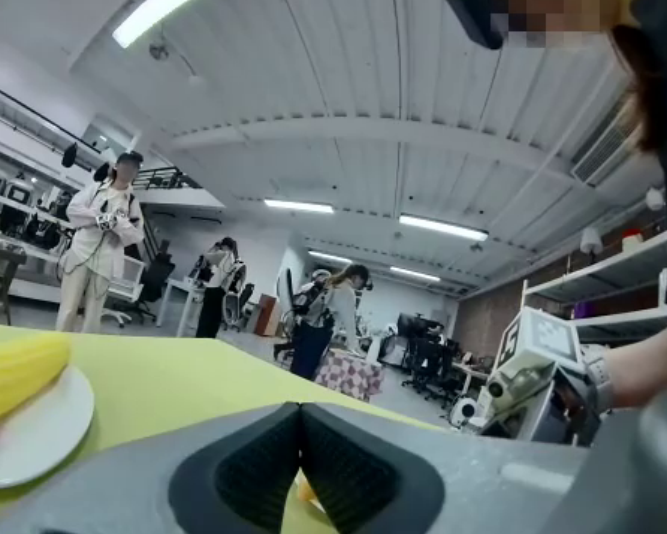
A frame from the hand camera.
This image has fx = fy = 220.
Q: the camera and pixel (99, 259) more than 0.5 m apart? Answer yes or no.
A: Yes
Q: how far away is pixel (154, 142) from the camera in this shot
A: Roughly 2.67 m.
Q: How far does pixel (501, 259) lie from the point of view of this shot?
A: Close to 4.01 m.
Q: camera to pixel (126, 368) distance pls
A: 0.21 m.
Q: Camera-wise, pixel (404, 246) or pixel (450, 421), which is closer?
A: Pixel (450, 421) is the nearer one.
